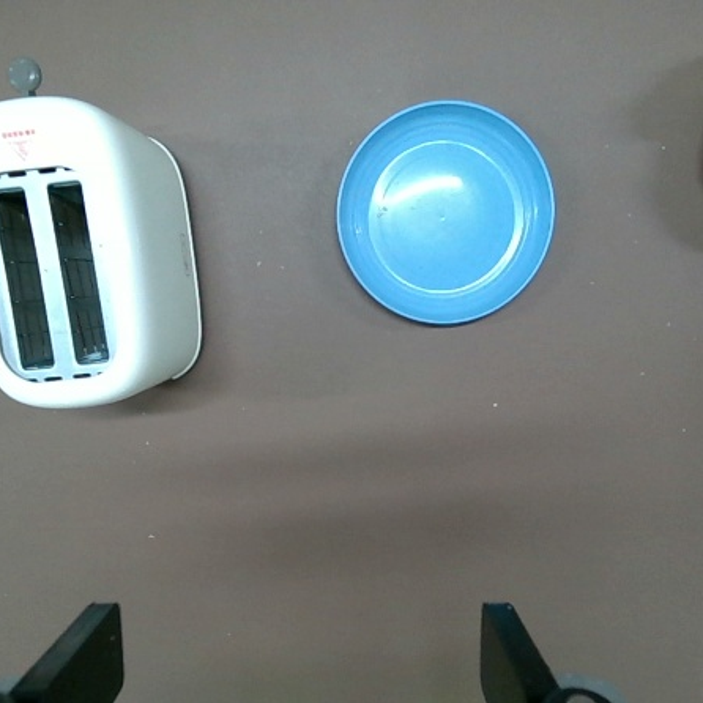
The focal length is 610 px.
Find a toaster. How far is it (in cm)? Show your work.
Position in the image: (70, 200)
Edge pixels: (63, 98), (84, 405)
Apparent span = √((84 − 63)² + (405 − 98)²) = 308 px
Physical span ≈ 21.5 cm
Distance from the camera = focal length × physical span ÷ apparent span = 610 × 21.5 ÷ 308 = 42.6 cm
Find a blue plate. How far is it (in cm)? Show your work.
Position in the image: (448, 196)
Edge pixels: (446, 101), (446, 323)
Apparent span = 323 − 101 = 222 px
Physical span ≈ 19.8 cm
Distance from the camera = focal length × physical span ÷ apparent span = 610 × 19.8 ÷ 222 = 54.4 cm
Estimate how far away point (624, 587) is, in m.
0.638
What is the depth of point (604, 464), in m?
0.616
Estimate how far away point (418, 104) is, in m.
0.538
